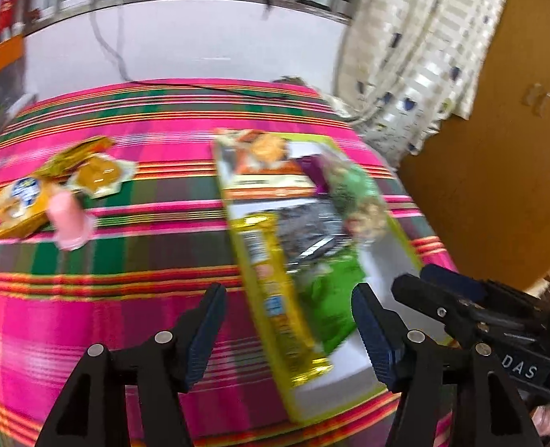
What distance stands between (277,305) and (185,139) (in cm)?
25.0

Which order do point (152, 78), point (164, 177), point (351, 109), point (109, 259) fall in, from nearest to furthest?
point (109, 259), point (164, 177), point (152, 78), point (351, 109)

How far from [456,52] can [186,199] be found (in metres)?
0.907

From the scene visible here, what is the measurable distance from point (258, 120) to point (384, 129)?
615 millimetres

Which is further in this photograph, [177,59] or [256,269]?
[177,59]

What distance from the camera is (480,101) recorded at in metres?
0.576

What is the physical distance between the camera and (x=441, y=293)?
0.113 meters

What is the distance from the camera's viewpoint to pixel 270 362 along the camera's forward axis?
6.10 inches

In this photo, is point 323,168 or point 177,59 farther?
point 177,59

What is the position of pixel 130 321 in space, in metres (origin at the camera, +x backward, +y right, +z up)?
(-0.149, -0.107, -0.071)

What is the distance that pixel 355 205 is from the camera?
0.662ft

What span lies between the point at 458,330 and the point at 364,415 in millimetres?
104

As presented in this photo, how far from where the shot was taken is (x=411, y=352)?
0.214 ft

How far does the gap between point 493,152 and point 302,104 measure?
2.330 ft

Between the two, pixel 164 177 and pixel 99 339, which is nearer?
pixel 99 339

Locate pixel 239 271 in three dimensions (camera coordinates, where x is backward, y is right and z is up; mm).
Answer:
(-198, -30, -39)

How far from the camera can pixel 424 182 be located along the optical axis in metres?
0.886

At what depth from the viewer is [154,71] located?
54.4 centimetres

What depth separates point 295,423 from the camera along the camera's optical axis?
127 millimetres

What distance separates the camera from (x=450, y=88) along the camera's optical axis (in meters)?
0.610

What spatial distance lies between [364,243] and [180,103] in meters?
0.369

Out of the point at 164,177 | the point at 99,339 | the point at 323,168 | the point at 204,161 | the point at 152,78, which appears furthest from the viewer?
the point at 152,78

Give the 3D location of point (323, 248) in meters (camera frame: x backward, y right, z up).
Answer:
(-0.197, 0.040, -0.021)
